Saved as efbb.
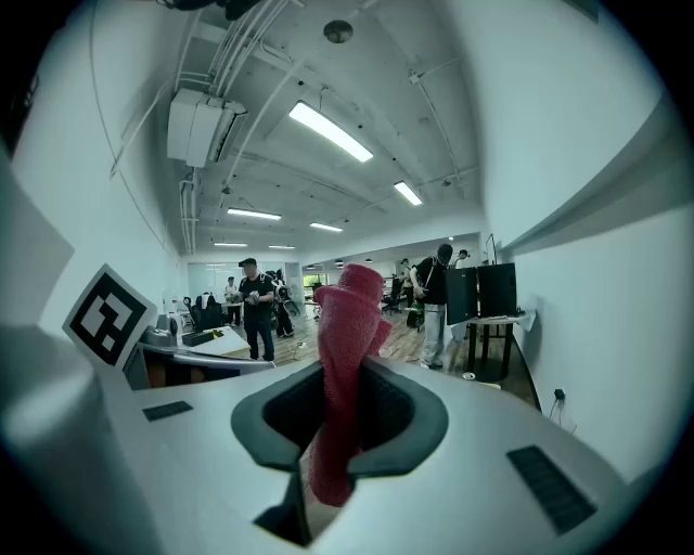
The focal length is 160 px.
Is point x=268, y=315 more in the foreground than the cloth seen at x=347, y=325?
no
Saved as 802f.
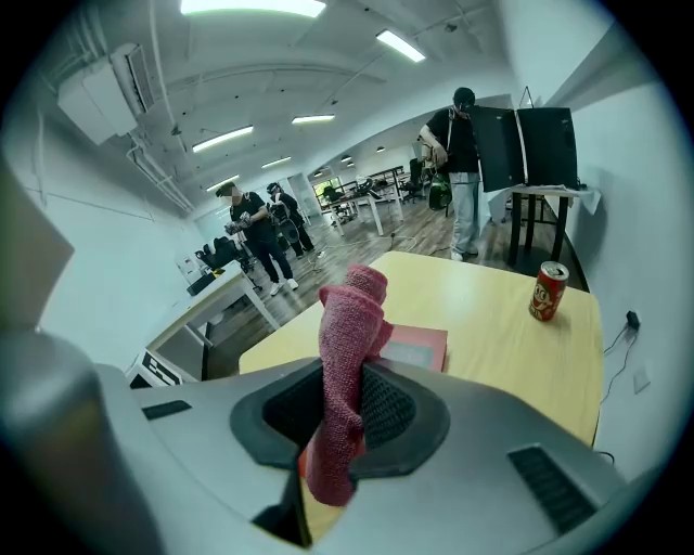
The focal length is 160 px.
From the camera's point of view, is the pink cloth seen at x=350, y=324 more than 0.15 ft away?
yes
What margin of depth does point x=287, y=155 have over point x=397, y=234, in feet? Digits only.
8.7
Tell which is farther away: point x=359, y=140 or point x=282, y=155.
point x=282, y=155
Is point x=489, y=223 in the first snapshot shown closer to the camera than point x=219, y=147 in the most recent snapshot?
yes
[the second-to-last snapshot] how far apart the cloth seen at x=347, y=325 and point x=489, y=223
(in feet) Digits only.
14.4
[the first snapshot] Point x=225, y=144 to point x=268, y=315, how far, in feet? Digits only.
7.8
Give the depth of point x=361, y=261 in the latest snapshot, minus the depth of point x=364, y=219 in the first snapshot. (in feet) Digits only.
-11.9
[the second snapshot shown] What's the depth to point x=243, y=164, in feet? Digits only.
15.1
